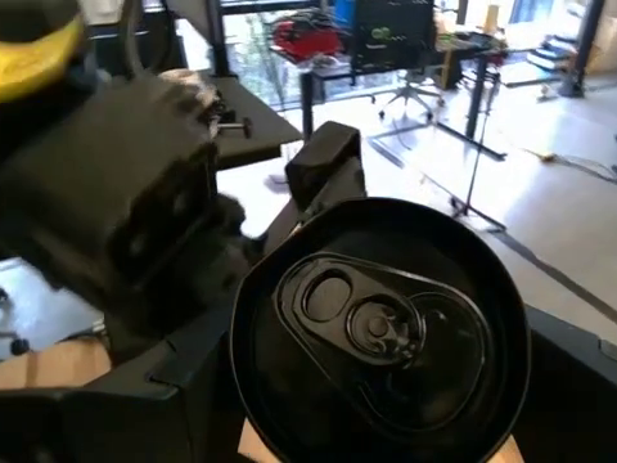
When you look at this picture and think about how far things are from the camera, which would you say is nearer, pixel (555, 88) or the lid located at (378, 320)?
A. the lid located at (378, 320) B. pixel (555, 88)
A

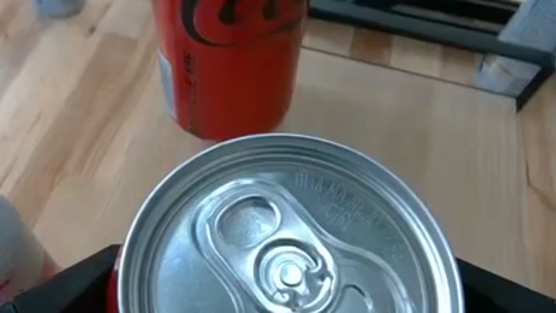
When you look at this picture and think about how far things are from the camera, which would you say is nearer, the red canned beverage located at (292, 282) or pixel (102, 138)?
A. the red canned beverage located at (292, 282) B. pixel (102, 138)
A

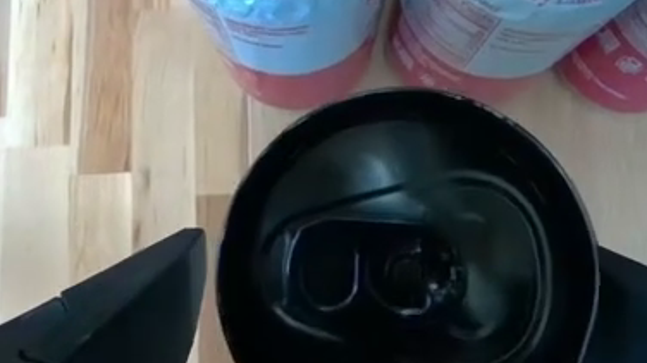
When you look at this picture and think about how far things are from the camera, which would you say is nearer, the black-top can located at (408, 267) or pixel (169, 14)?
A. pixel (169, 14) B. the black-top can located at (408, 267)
B

